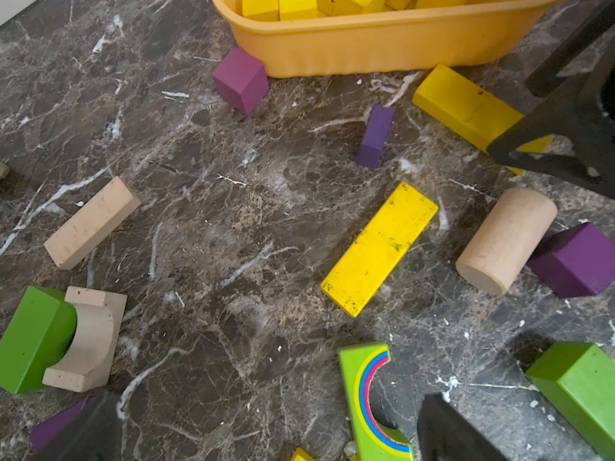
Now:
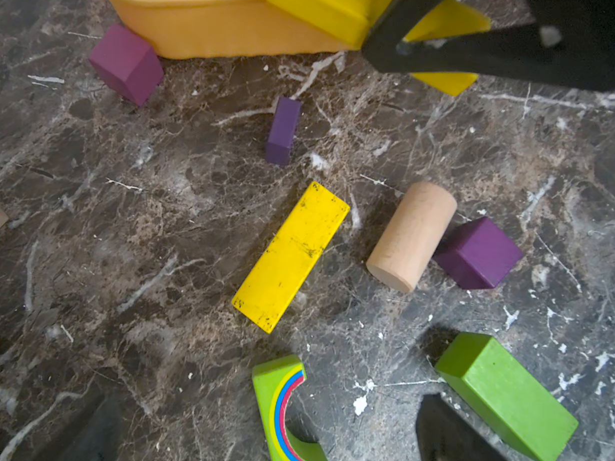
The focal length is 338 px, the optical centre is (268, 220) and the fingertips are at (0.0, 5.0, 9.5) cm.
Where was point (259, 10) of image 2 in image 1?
[358, 33]
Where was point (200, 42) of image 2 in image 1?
[303, 62]
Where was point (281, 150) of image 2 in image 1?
[374, 152]
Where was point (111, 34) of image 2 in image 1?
[232, 56]
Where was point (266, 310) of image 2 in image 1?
[353, 295]
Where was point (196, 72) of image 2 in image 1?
[296, 87]
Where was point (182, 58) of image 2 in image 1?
[285, 76]
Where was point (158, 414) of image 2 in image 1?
[250, 378]
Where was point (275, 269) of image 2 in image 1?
[362, 259]
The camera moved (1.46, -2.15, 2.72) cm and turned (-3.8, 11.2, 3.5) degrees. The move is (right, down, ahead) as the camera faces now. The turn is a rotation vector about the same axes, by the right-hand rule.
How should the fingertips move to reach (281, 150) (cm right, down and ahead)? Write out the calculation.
Same point in image 1: (374, 152)
Lens distortion: small
With the camera's turn undone = (374, 152) rotated by (3.8, -11.2, -3.5) degrees = (301, 127)
Shift in y = 127 − 150 = -23 px
Pixels from centre = 127 − 220 = -93 px
Depth = (focal length × move down − pixels from centre × move ahead) / shift = (338 × (-2.15) − (-93) × 2.72) / (-23) = (-726.7 − (-252.96)) / (-23) = -473.74 / (-23) = 20.6 cm
Right of the camera ≈ 0.8 cm
Down from the camera ≈ -4.0 cm
Offset = (right, down, depth) − fingertips = (0.8, -4.0, 20.6) − (0.0, 5.0, 9.5) = (0.8, -9.0, 11.1) cm
Between the fingers? no
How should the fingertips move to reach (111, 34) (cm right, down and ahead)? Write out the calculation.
Same point in image 1: (232, 56)
Lens distortion: small
With the camera's turn undone = (232, 56) rotated by (3.8, -11.2, -3.5) degrees = (148, 24)
Shift in x = 148 − 111 = 37 px
Pixels from centre = 148 − 268 = -120 px
Depth = (focal length × move right − pixels from centre × move ahead) / shift = (338 × 1.46 − (-120) × 2.72) / 37 = (493.48 − (-326.4)) / 37 = 819.88 / 37 = 22.2 cm
Right of the camera ≈ -10.2 cm
Down from the camera ≈ -11.5 cm
Offset = (right, down, depth) − fingertips = (-10.2, -11.5, 22.2) − (0.0, 5.0, 9.5) = (-10.2, -16.5, 12.7) cm
Between the fingers? no
